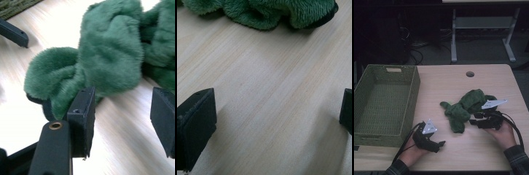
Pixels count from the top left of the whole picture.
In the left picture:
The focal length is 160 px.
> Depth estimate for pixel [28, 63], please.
About 21.7 cm
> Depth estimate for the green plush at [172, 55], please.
About 12.5 cm
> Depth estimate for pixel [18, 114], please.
About 18.0 cm
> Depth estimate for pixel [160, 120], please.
About 8.2 cm
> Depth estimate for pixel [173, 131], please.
About 6.7 cm
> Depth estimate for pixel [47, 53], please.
About 15.6 cm
